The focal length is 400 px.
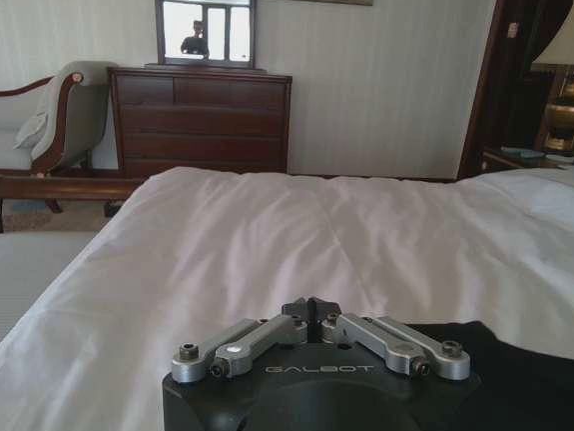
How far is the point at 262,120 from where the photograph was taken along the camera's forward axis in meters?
2.644

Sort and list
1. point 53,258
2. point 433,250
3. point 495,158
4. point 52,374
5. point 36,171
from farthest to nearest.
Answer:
point 36,171, point 495,158, point 53,258, point 433,250, point 52,374

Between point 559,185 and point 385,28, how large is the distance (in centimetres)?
229.5

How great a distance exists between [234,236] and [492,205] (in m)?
0.744

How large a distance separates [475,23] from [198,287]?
330.6 centimetres

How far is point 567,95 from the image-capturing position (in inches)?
78.15

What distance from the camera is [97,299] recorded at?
0.547 meters

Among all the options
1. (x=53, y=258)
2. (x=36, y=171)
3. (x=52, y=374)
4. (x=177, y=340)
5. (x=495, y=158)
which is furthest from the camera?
(x=36, y=171)

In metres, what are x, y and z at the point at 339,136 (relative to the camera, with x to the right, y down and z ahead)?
(0.436, -0.650, 3.255)

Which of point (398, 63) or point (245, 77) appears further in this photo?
point (398, 63)

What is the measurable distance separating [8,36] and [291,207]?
2.919m

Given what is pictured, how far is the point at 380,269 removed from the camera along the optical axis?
0.703 metres

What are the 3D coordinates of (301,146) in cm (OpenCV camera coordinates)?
(12.3, -56.8, 325.4)

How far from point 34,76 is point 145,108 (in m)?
1.013

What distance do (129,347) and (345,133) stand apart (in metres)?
2.981

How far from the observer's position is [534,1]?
9.344 ft

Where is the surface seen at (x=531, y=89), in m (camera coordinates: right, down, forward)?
(1.882, -0.969, 3.019)

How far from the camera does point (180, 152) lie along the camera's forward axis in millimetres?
2668

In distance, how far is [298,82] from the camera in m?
3.063

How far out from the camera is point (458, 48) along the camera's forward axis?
10.133 ft

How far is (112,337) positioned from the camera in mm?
483

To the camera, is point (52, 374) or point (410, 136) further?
point (410, 136)

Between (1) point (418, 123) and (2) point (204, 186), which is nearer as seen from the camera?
(2) point (204, 186)
